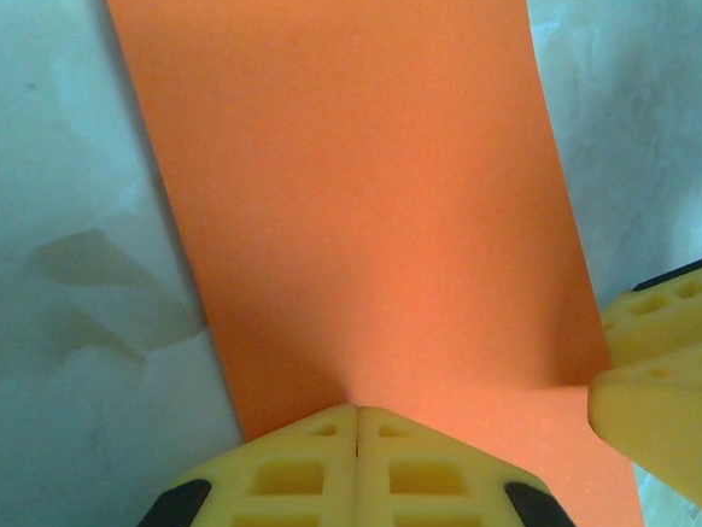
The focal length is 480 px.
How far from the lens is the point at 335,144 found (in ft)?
0.28

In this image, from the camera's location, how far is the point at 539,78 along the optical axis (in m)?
0.12

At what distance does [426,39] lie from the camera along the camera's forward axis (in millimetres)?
95

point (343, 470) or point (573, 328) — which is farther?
point (573, 328)

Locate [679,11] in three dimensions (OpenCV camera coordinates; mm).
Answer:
(119, -91, 168)

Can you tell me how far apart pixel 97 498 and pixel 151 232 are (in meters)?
0.04

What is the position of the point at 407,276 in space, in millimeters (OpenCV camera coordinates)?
(12, 3, 98)

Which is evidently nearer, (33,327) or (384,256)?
(33,327)

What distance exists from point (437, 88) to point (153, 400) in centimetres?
7.9

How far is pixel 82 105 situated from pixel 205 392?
4.6 centimetres

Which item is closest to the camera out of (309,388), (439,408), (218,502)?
(218,502)

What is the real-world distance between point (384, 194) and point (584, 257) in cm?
7.3

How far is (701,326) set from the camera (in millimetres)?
125

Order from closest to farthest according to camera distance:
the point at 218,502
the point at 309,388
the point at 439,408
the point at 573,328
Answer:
1. the point at 218,502
2. the point at 309,388
3. the point at 439,408
4. the point at 573,328

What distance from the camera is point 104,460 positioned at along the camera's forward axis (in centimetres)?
6.8

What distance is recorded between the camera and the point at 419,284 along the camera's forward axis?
0.10 m

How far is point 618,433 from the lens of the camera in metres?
0.11

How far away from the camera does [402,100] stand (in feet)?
0.30

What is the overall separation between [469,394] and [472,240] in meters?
0.04

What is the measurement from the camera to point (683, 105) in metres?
0.18

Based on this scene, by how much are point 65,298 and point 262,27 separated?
0.05 metres

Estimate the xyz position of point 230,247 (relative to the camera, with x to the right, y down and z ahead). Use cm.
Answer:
(-1.9, -0.2, 7.5)

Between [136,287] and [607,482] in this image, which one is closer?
[136,287]
